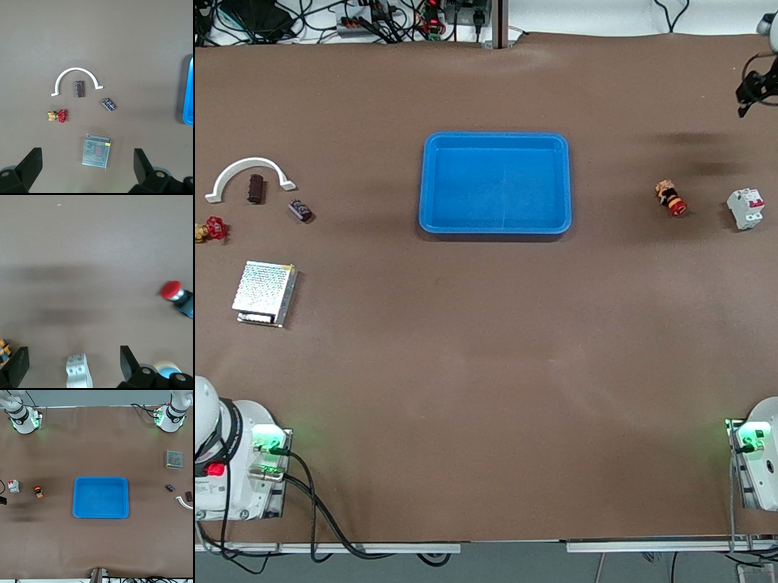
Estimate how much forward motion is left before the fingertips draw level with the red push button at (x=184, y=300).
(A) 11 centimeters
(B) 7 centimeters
A
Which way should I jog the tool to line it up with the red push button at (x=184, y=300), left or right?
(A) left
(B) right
B
